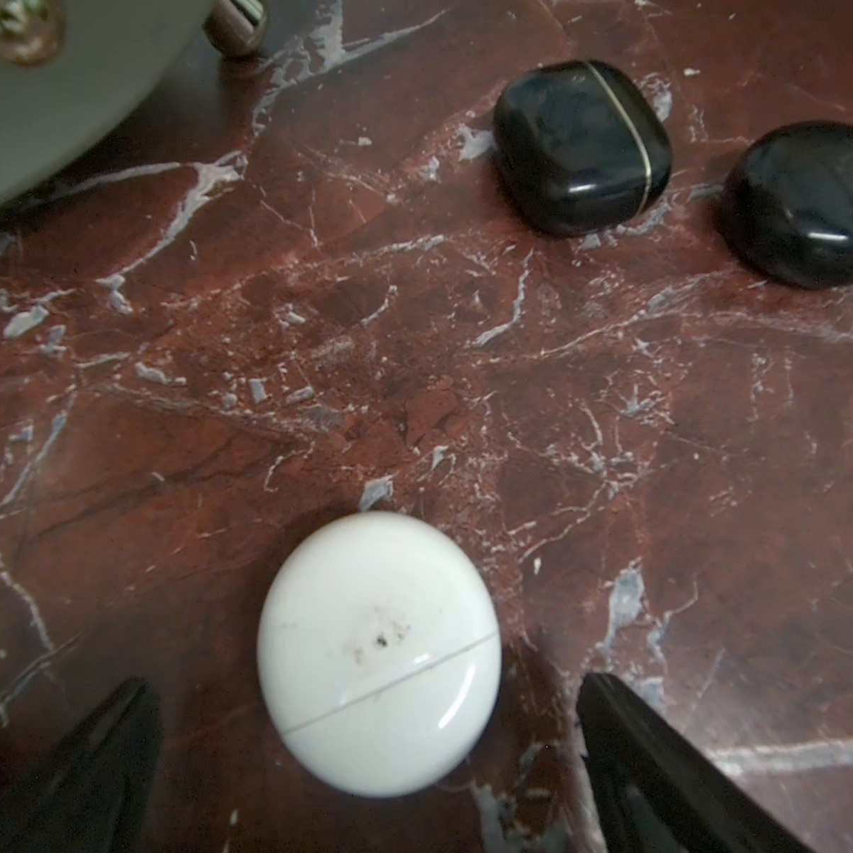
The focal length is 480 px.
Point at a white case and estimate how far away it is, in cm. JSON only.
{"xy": [377, 655], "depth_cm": 9.1}
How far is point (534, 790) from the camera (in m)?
0.10
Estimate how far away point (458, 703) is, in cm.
9.0
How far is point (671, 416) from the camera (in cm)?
12.9
